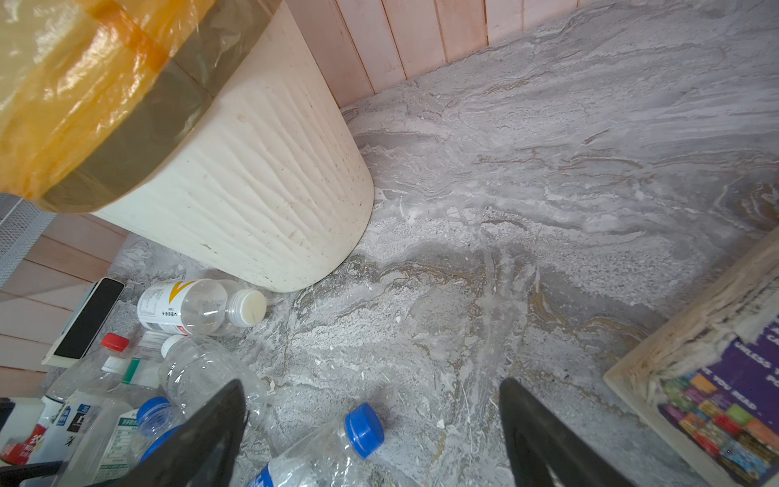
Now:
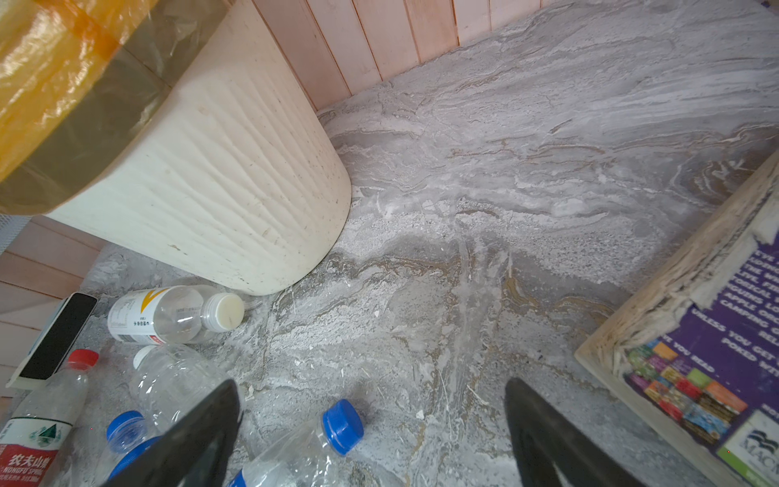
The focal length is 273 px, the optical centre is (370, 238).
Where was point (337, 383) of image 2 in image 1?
[357, 385]
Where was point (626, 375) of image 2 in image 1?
[660, 405]
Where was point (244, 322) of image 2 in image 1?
[265, 317]
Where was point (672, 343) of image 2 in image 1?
[711, 376]
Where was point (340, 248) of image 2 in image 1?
[361, 251]
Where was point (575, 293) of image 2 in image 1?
[605, 314]
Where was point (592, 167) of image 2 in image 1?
[629, 182]
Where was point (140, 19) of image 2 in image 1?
[188, 32]
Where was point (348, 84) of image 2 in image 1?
[372, 82]
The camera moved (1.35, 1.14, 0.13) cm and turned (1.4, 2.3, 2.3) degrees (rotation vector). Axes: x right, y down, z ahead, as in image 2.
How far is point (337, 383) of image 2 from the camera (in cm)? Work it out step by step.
Match in image 1: (357, 385)
Lens distortion: small, but non-square pixels can throw off triangulation
Estimated depth ≈ 24.7 cm
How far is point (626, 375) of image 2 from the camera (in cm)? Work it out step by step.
Match in image 1: (660, 405)
Lens distortion: small, but non-square pixels can throw off triangulation
Estimated depth ≈ 14.8 cm
